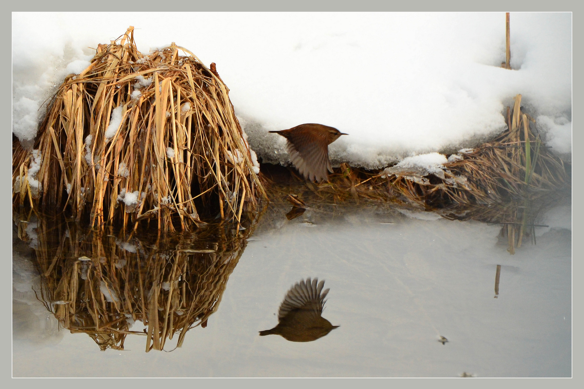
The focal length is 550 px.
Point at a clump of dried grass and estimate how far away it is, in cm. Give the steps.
Pixel: (144, 146)
Edges: (14, 146), (245, 142)
Size in pixels = √((245 − 14)² + (146 − 142)²) = 231 px
Real size ≈ 28.5 cm
Distance from the camera = focal length × real size / size in pixels = 550 × 28.5 / 231 = 67.9 cm
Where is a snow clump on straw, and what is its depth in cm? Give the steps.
Pixel: (35, 170)
Edges: (34, 188), (35, 150)
Size in pixels = √((35 − 34)² + (188 − 150)²) = 38 px
Real size ≈ 5.0 cm
Distance from the camera = focal length × real size / size in pixels = 550 × 5.0 / 38 = 72.4 cm
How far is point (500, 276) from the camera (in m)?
0.572
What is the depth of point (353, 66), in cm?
85.4
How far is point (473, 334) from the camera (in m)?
0.491
